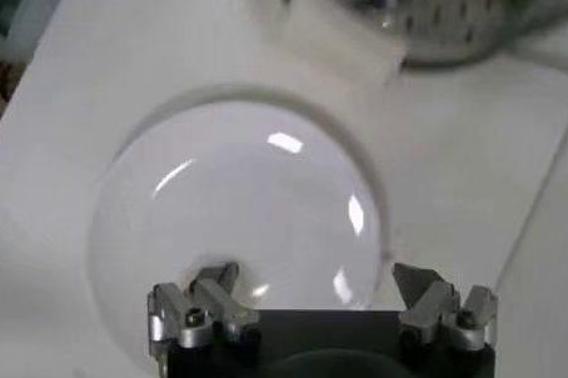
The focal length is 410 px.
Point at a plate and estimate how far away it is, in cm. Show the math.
Pixel: (235, 185)
Edges: (89, 265), (364, 181)
Size in pixels = √((364 - 89)² + (265 - 181)²) = 288 px
Real size ≈ 30.2 cm
Distance from the camera = focal length × real size / size in pixels = 410 × 30.2 / 288 = 43.0 cm
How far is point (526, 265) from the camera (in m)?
0.502
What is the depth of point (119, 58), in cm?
43.7
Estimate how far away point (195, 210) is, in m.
0.449
